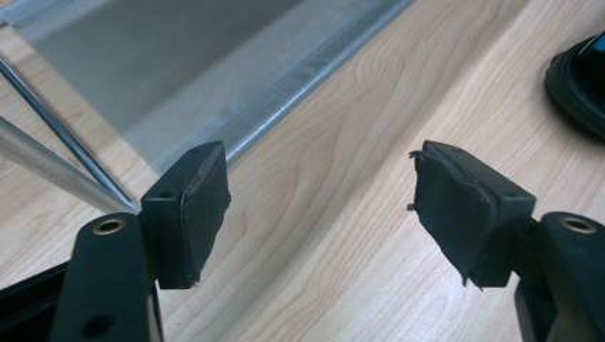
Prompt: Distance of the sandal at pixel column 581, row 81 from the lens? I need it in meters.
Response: approximately 0.232 m

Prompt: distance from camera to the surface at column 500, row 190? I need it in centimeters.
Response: approximately 7.4 cm

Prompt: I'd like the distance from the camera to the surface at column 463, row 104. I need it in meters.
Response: approximately 0.256 m

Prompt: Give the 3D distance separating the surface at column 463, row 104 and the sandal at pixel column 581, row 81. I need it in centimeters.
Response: approximately 8.2 cm

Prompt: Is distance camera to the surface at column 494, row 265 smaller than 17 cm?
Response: yes

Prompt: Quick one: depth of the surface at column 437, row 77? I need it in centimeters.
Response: approximately 26.8 cm

